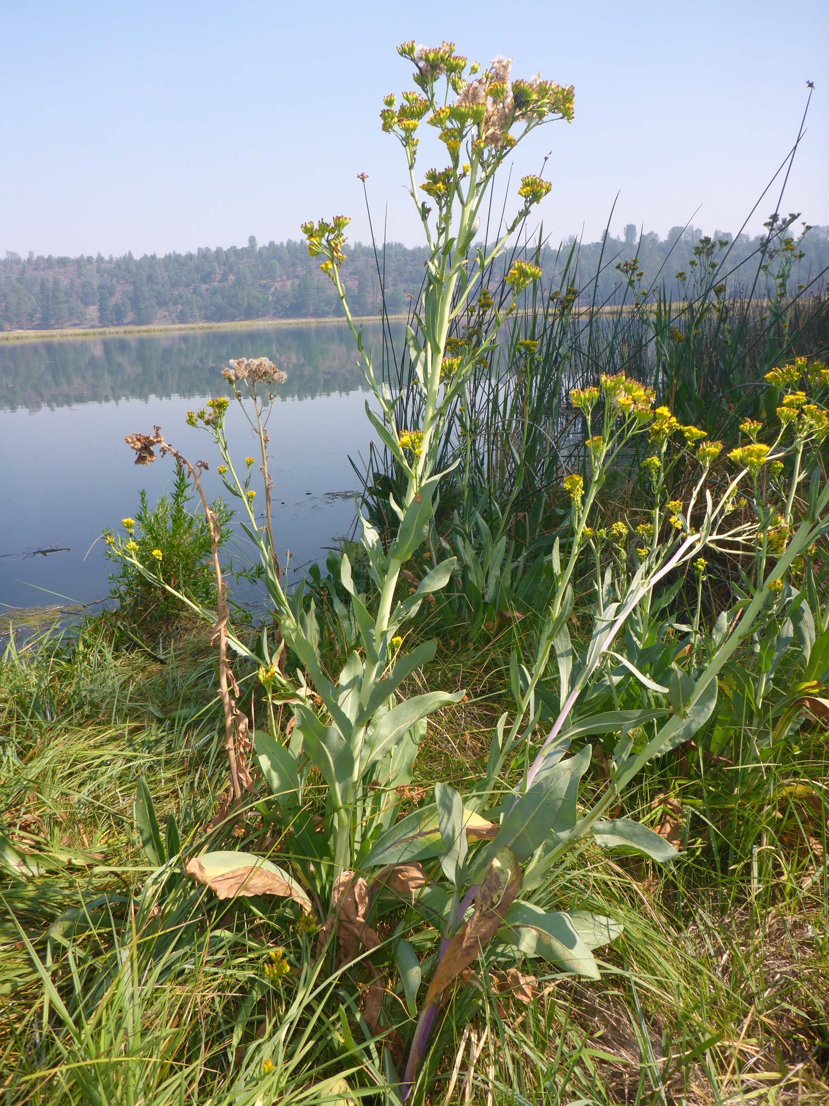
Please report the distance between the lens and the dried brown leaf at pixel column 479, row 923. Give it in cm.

92.1 centimeters

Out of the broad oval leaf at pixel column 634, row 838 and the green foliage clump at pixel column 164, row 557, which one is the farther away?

the green foliage clump

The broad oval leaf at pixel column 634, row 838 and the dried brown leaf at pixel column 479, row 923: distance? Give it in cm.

20.9 centimeters

